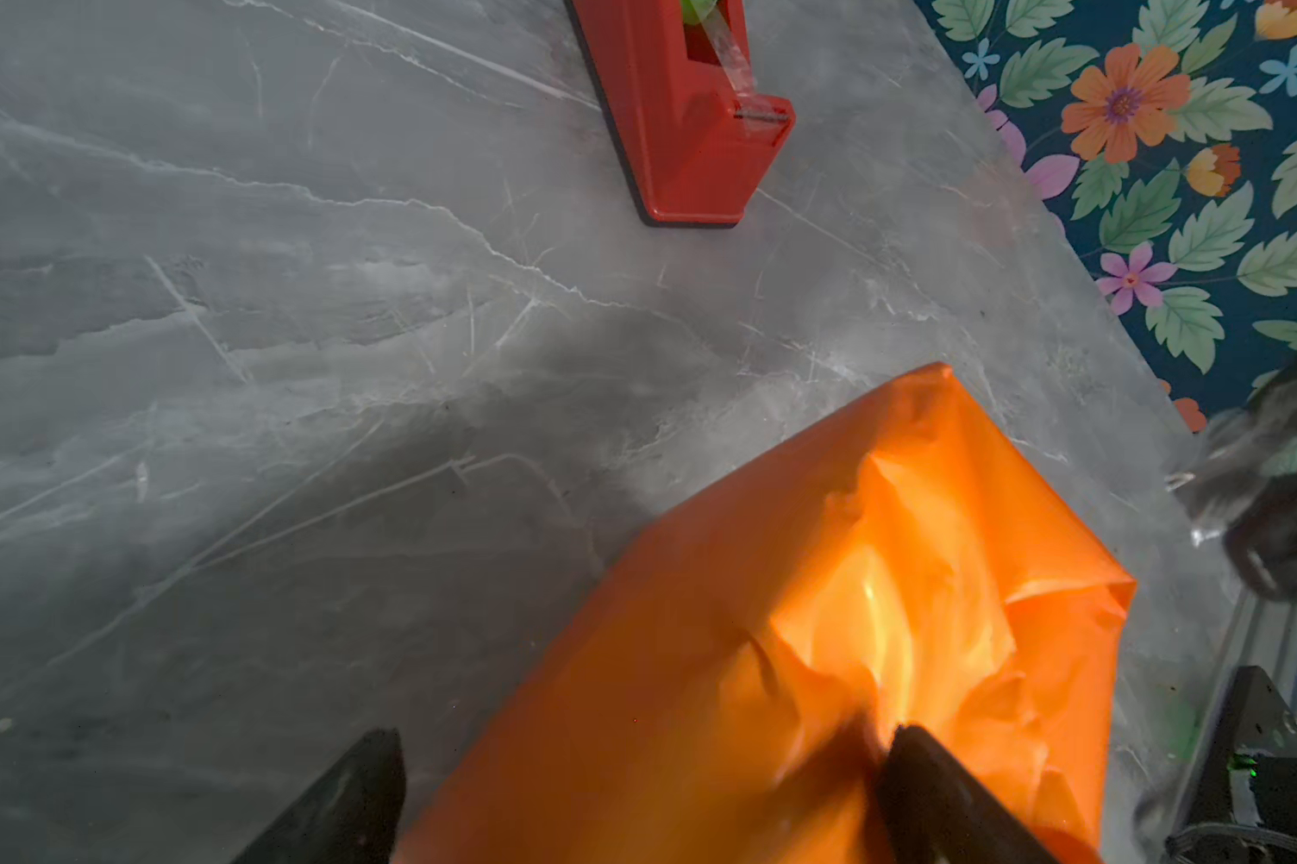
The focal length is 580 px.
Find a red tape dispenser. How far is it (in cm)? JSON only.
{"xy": [655, 1], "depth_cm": 24.3}
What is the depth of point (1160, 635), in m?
0.39
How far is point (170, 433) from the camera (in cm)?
17.1
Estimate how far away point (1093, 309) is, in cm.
48.4
